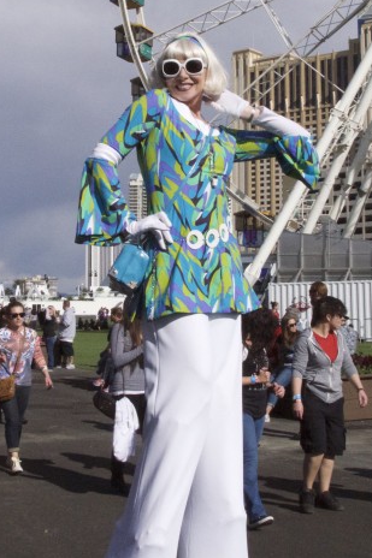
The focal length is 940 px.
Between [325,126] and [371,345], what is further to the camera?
[371,345]

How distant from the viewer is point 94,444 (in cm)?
1169

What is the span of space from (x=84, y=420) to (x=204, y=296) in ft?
36.0

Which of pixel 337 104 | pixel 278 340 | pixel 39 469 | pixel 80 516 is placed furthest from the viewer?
pixel 337 104

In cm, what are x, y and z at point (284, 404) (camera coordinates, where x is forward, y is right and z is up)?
(1374, 142, -179)

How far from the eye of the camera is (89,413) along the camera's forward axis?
49.1 feet

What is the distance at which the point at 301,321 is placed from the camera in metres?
18.6

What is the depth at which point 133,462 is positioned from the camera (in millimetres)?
10406

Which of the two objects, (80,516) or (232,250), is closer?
(232,250)

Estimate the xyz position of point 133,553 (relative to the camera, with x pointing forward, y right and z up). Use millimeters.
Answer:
(3234, -179, -917)

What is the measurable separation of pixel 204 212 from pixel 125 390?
559 cm

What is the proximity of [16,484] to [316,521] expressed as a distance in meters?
3.03

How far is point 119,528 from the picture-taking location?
11.0 ft

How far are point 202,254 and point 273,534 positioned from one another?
4.06m

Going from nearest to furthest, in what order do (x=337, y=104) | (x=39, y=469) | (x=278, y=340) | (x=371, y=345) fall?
1. (x=39, y=469)
2. (x=278, y=340)
3. (x=337, y=104)
4. (x=371, y=345)

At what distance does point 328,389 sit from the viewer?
7819mm

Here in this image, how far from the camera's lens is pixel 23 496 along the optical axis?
839cm

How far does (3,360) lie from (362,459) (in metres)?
3.94

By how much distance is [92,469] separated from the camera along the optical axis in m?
9.92

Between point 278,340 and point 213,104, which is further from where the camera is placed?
point 278,340

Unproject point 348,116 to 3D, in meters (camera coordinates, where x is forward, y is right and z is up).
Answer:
(24.12, 4.21, 4.23)

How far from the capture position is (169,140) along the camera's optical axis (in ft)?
11.6

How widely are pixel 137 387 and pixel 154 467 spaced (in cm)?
569
